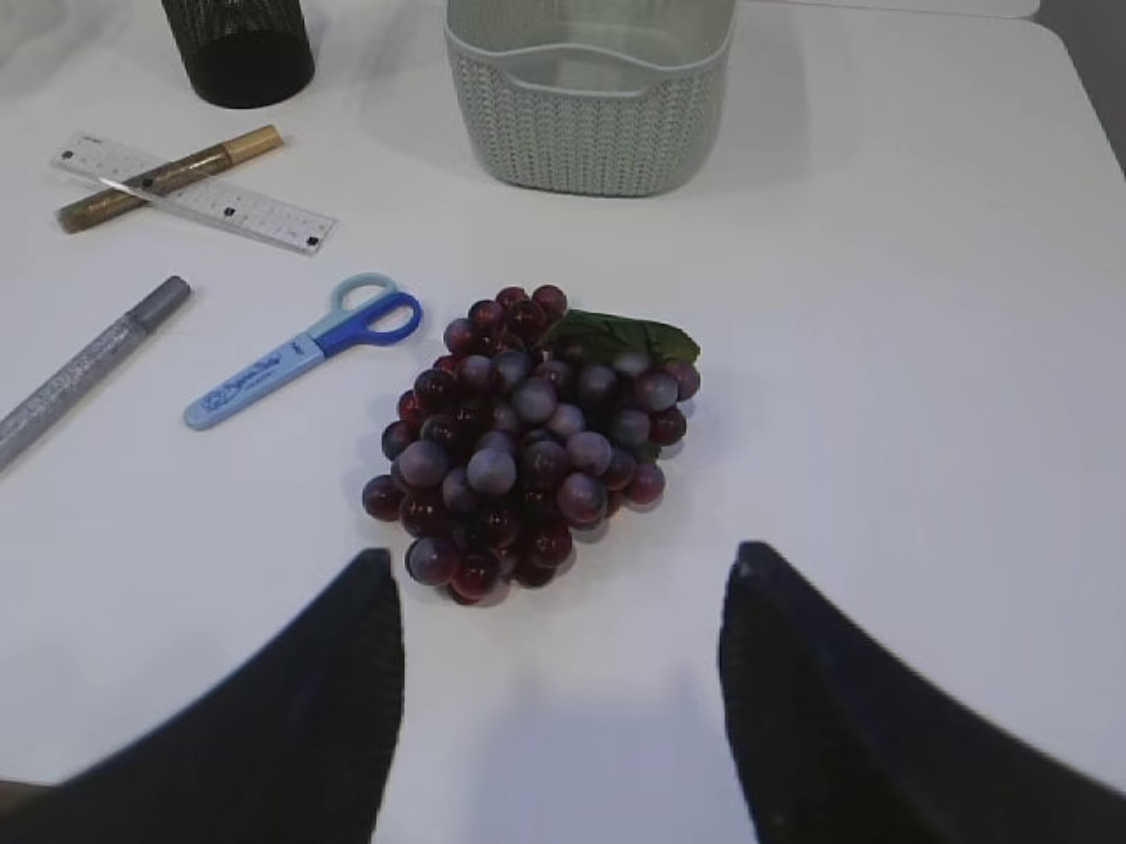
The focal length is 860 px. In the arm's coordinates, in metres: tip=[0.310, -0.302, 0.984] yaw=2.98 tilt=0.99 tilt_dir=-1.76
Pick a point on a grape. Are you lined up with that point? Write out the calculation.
Grape: at (528, 440)
Where the gripper would land if lowered vertically: (526, 794)
Error right in the picture ≈ 0.000 m
Error up in the picture ≈ 0.121 m
Picture right, in the arm's axes = (cos(yaw), sin(yaw)) = (cos(2.98), sin(2.98)) = (-0.987, 0.161)
Picture up, in the arm's axes = (-sin(yaw), cos(yaw)) = (-0.161, -0.987)
Move = error right * picture right + error up * picture up = 0.000 * (-0.987, 0.161) + 0.121 * (-0.161, -0.987) = (-0.019, -0.119) m
New position = tip + move = (0.310, -0.302) + (-0.019, -0.119) = (0.291, -0.421) m
Distance to move = sqrt((-0.019)^2 + (-0.119)^2) = 0.121 m
Lined up (within 0.02 m)? 0.121 >= 0.02, so no
